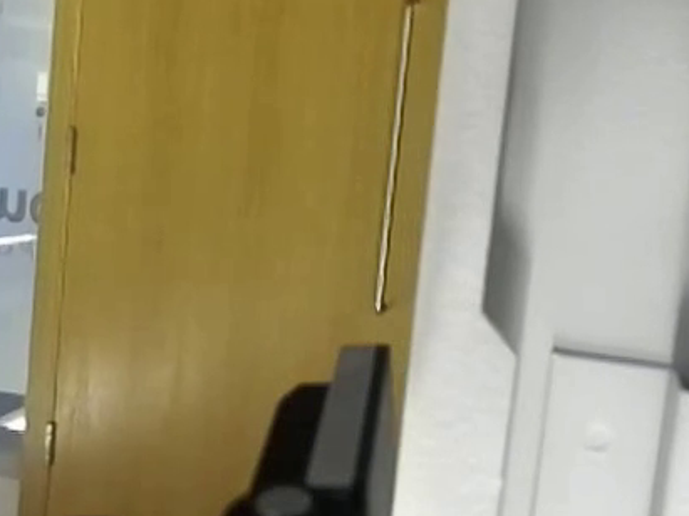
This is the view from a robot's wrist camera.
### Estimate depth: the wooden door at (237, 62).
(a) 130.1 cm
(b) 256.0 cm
b

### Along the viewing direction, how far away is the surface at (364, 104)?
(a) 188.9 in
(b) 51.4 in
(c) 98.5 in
c

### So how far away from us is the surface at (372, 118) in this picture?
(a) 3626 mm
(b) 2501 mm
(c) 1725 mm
b

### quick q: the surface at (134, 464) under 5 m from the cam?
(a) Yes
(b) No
a

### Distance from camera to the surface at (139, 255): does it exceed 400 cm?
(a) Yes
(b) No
b

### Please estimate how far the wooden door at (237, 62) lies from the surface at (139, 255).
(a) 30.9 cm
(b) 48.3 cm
b

